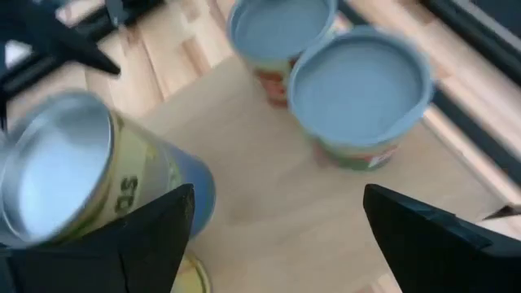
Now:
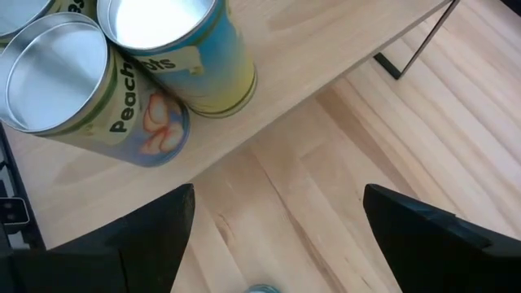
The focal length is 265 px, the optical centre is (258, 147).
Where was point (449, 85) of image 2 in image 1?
hidden
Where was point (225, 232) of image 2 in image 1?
out of view
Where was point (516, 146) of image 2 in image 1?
out of view
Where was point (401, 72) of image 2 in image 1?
hidden
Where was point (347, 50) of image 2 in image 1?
[324, 279]
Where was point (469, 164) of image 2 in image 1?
out of view
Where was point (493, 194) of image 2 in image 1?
out of view
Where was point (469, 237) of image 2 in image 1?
on the gripper
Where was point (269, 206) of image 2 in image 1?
out of view
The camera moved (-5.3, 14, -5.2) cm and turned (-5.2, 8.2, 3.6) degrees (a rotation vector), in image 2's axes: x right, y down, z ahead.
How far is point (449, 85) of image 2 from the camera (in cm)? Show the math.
Match in image 1: hidden, so can't triangulate
Estimated depth ≈ 33.9 cm
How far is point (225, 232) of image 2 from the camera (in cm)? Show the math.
Match in image 1: out of view, so can't triangulate
Estimated depth ≈ 34.1 cm
